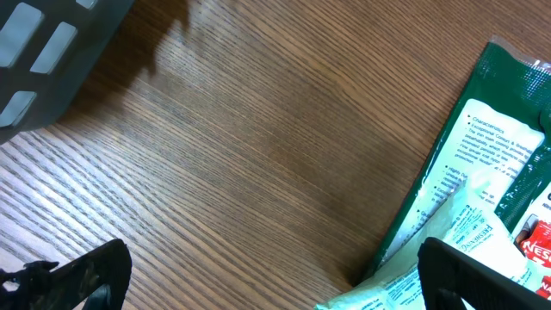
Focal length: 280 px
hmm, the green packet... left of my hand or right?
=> right
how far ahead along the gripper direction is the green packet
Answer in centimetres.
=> roughly 9.3 centimetres
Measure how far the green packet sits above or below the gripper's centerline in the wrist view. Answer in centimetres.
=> up 0.8 centimetres
